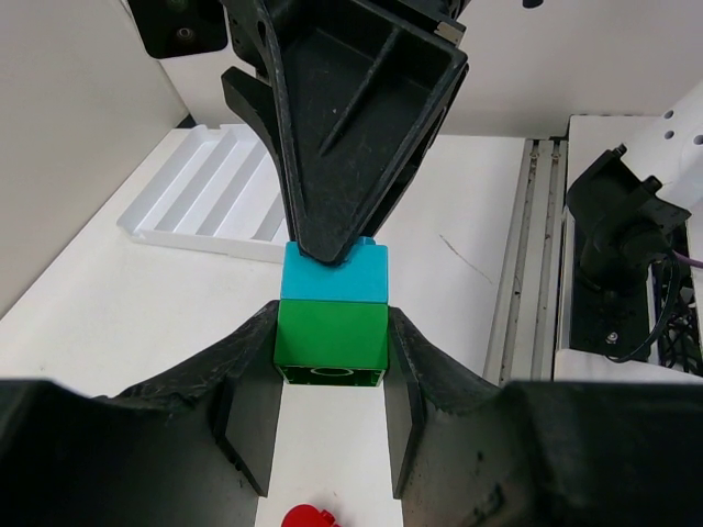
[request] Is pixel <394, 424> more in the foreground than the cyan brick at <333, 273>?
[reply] yes
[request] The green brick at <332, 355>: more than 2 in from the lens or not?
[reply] yes
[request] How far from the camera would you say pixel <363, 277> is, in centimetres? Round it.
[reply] 13 cm, roughly.
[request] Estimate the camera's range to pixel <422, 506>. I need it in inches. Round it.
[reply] It's roughly 3 in from the lens.
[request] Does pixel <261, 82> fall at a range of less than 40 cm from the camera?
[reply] yes
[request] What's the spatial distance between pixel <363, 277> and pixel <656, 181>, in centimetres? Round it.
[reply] It's about 32 cm.
